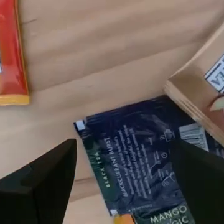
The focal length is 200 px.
Along its own axes, the gripper should go toward the dark blue packet at (145, 162) by 1.1 centimetres to the right and 0.7 centimetres down.
From where the picture was taken, the dark blue packet at (145, 162) is about 10.9 centimetres away.
